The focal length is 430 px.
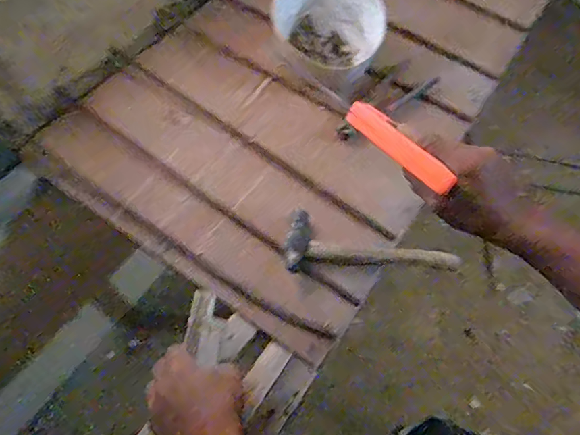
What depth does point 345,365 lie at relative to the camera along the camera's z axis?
1.797 feet

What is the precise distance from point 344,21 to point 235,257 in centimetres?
49.8

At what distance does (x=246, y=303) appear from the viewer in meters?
0.575

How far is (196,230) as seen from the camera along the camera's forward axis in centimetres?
61.9

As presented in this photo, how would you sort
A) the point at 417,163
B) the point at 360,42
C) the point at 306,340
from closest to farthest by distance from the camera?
the point at 417,163 < the point at 306,340 < the point at 360,42

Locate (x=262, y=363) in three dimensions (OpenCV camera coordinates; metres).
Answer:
(-0.034, 0.184, 0.541)

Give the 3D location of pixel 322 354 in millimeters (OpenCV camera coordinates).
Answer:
(42, 178, 554)

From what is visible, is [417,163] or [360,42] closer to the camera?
[417,163]

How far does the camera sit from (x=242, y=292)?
58.1cm

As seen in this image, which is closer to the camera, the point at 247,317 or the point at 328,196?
the point at 247,317

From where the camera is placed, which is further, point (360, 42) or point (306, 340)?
point (360, 42)

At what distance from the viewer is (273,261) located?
0.603m

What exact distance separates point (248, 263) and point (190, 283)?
0.273 feet

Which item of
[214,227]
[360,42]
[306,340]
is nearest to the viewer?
[306,340]

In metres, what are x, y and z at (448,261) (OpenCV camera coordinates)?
(0.224, 0.062, 0.603)

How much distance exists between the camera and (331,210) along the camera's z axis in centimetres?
63.9

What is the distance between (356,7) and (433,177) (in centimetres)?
50.1

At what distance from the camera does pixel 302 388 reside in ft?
1.745

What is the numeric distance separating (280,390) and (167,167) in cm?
36.1

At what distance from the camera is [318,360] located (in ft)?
1.807

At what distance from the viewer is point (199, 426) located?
472 mm

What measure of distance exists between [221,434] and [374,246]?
1.023 feet

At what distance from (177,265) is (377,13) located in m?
0.569
